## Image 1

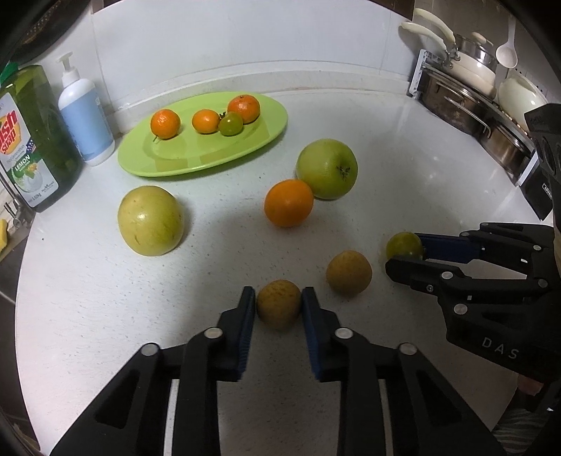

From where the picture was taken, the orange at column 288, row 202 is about 143 millimetres away.
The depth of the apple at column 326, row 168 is 147 millimetres.
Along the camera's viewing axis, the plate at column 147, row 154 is 206 millimetres out.
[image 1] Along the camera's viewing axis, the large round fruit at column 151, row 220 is 117 millimetres out.
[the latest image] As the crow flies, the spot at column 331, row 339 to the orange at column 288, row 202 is 94 millimetres.
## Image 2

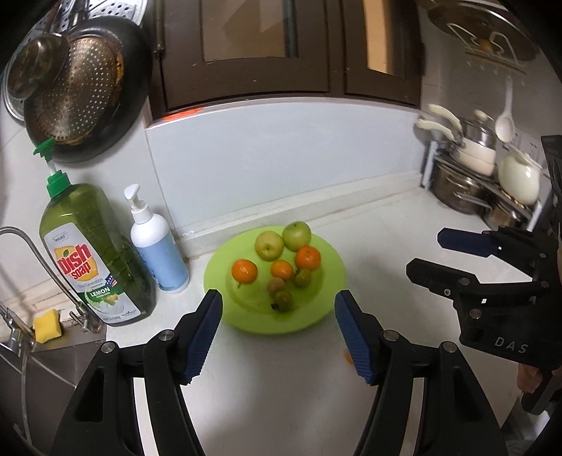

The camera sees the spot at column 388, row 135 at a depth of 444 millimetres.
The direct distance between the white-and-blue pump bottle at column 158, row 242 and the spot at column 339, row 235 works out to 330 millimetres.
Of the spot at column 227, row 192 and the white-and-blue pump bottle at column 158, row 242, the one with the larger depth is the spot at column 227, row 192.
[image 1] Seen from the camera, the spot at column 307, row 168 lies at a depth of 153 millimetres.
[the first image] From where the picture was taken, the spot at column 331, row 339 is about 75 millimetres away.
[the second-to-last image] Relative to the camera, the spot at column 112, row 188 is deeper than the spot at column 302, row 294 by 74 millimetres.
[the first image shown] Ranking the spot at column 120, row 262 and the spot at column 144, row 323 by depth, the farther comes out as the spot at column 120, row 262.
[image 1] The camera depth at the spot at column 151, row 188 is 124 millimetres.
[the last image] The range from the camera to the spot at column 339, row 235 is 425 millimetres.
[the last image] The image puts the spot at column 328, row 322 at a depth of 278 millimetres.
